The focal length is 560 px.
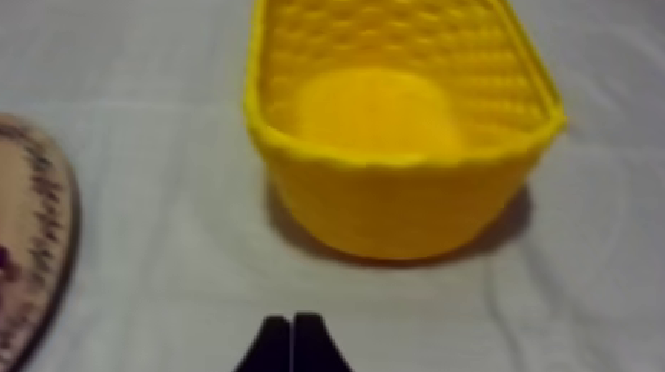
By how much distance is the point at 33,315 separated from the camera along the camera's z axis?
310mm

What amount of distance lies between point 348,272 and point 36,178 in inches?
9.72

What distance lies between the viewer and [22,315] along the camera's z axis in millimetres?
310

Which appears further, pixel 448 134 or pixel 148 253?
pixel 448 134

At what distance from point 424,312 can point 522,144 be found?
121 mm

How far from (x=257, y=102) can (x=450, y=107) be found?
0.201 meters

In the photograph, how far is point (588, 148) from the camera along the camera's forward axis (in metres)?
0.427

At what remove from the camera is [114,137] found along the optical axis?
1.409 ft

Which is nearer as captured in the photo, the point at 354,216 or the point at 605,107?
the point at 354,216

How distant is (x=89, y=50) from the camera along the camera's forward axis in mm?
510

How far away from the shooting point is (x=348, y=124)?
439mm

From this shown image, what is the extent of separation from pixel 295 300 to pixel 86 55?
0.342m

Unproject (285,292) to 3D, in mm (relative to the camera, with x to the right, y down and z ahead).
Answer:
(-29, 66, 342)

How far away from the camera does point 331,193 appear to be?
29.6 centimetres

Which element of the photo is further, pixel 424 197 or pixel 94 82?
pixel 94 82

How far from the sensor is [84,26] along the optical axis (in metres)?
0.543

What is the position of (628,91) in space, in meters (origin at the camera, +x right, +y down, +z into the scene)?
(0.286, -0.093, 0.480)

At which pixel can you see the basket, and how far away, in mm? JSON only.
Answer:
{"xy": [404, 96], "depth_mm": 462}
